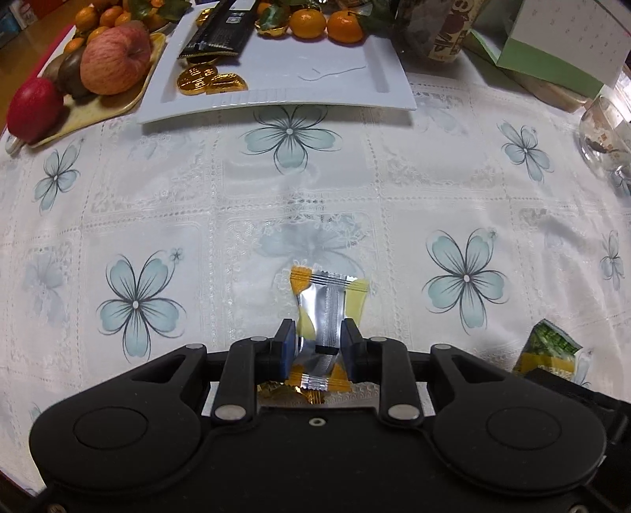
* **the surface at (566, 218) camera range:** 229 mm.
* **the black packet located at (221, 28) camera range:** 228 mm.
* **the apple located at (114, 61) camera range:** 177 mm.
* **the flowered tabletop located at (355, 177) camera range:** 219 mm.
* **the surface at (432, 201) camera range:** 220 mm.
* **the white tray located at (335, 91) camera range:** 218 mm.
